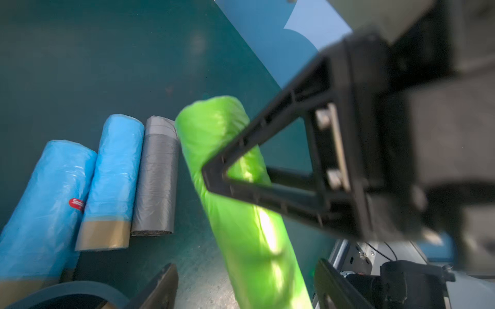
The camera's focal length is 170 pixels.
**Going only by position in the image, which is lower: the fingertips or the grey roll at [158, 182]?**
the fingertips

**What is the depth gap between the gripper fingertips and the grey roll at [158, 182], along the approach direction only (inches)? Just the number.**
4.7

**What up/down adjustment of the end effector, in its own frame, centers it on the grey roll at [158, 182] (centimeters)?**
2.6 down

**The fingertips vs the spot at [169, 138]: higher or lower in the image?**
lower

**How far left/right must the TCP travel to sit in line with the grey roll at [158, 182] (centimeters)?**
10.5 to the left

